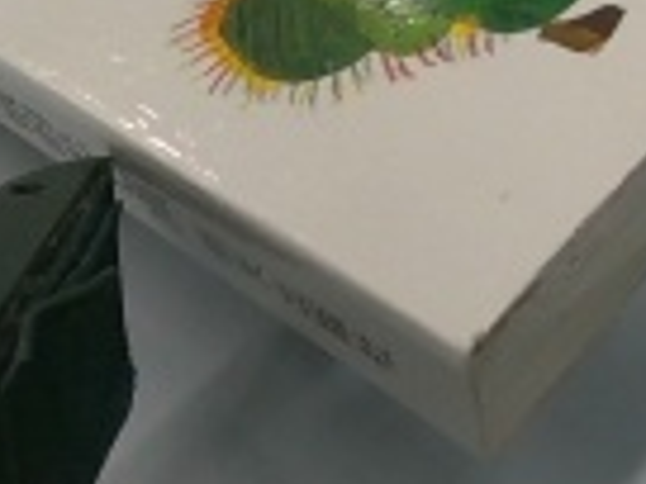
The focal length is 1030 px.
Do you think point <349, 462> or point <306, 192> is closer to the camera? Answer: Point <306, 192>.
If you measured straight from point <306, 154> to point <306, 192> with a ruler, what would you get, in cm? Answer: 0.5 cm.
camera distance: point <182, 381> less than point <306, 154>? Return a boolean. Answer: False
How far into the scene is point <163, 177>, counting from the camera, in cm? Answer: 10.2 cm.
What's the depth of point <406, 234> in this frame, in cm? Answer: 9.1 cm.
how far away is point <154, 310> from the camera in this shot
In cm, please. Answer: 13.5 cm.
